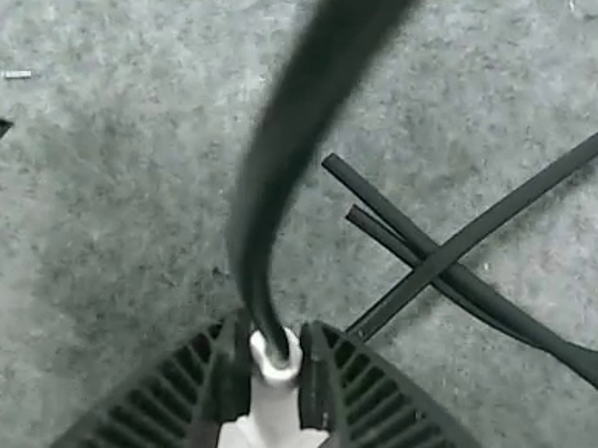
For this image, determine the depth of point (289, 431). Round it. Don't use digits. Fourteen centimetres
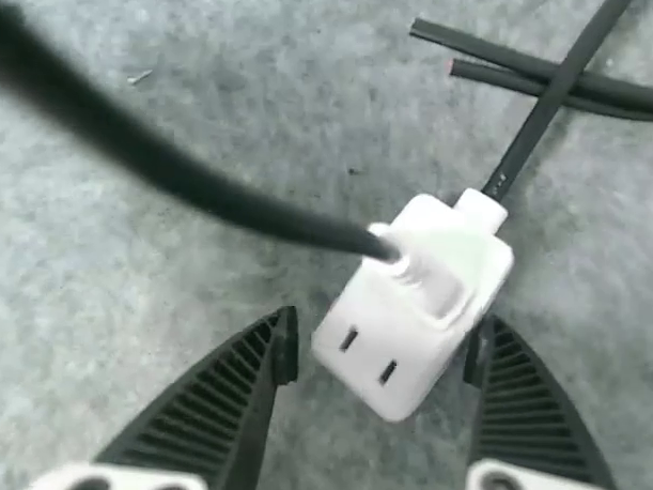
For this image, determine the depth of point (558, 365). Round it. Don't use digits. Twelve centimetres
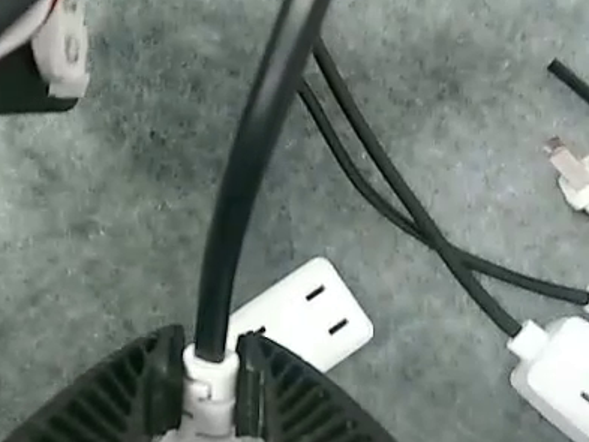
For this image, determine the depth of the white outlet socket near (309, 309). Round it. Don't use digits. Twenty centimetres
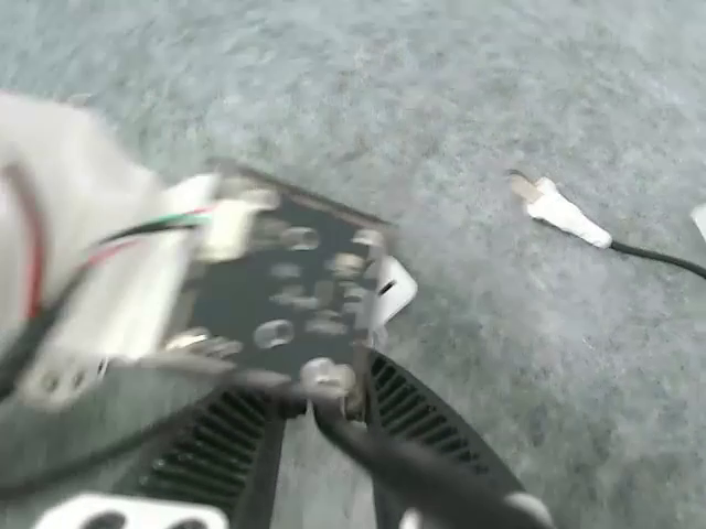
For this image, determine the depth of the loose plug near (559, 211). Round it. Don't use digits. Twenty-two centimetres
